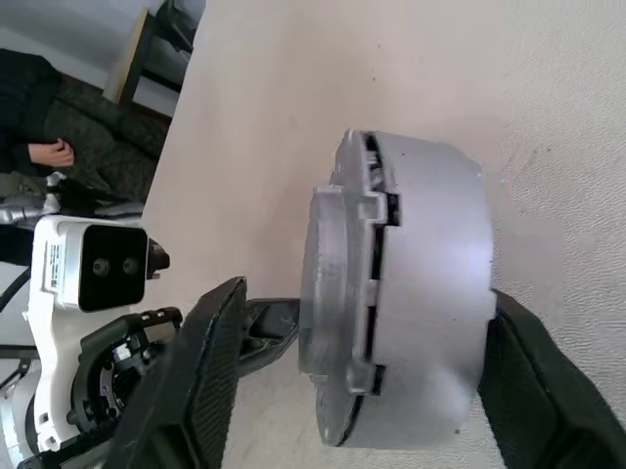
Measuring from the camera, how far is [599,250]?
10.9 centimetres

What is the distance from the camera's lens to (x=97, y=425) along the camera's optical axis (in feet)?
0.528

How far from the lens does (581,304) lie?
108mm

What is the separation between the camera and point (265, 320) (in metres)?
0.159

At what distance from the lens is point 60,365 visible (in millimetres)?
163

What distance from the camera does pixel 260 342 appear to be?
6.28 inches

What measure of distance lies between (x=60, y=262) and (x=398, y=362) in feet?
0.493

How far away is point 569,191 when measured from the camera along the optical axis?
0.385 feet

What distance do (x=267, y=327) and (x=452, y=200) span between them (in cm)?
10.1

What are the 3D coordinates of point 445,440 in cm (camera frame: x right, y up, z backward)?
(3.0, -4.6, -8.6)

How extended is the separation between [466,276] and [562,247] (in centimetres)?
6.0

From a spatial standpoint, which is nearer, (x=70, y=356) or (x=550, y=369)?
(x=550, y=369)

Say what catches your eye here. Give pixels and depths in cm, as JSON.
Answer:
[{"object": "motor housing", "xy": [430, 294], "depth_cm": 7.7}]

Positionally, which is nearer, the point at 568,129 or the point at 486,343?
the point at 486,343

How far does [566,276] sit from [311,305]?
0.078 metres

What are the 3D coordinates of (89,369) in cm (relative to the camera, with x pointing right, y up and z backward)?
(-9.7, -6.0, -16.8)

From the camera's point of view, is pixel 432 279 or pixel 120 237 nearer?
pixel 432 279

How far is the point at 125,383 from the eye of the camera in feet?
0.567
